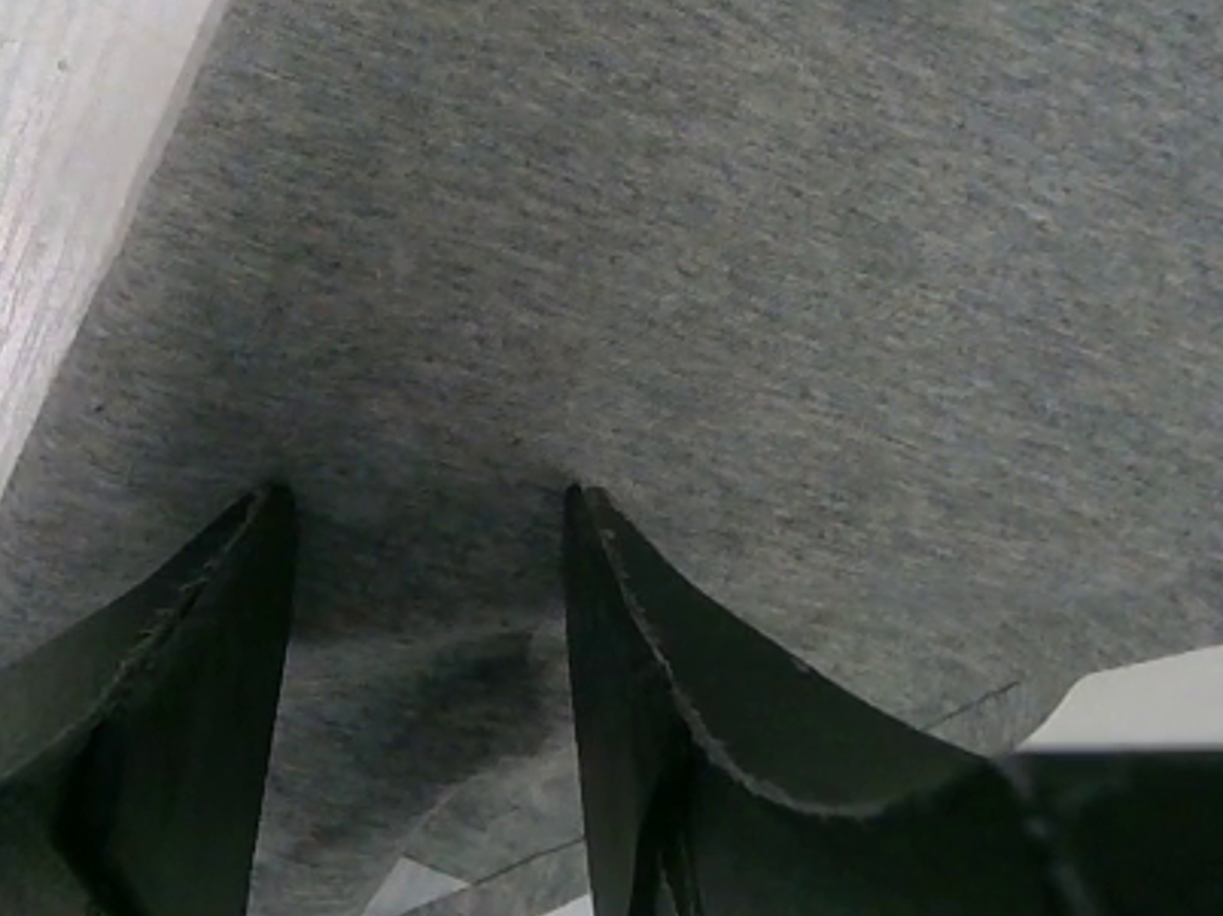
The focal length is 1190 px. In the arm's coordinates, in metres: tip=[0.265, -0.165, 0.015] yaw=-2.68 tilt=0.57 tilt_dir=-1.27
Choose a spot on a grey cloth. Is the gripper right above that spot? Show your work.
Grey cloth: at (819, 86)
Where the gripper would land: (431, 492)
Error right in the picture ~ 0.047 m
Error up in the picture ~ 0.050 m
Picture right, in the arm's axes = (cos(yaw), sin(yaw)) = (cos(-2.68), sin(-2.68)) = (-0.895, -0.445)
Picture up, in the arm's axes = (-sin(yaw), cos(yaw)) = (0.445, -0.895)
Move = error right * picture right + error up * picture up = 0.047 * (-0.895, -0.445) + 0.050 * (0.445, -0.895) = (-0.020, -0.066) m
Goal = tip + move = (0.265, -0.165) + (-0.020, -0.066) = (0.245, -0.231) m
Length of the move = sqrt((-0.020)**2 + (-0.066)**2) = 0.069 m
Lined up (within 0.02 m)? 0.069 >= 0.02, so no
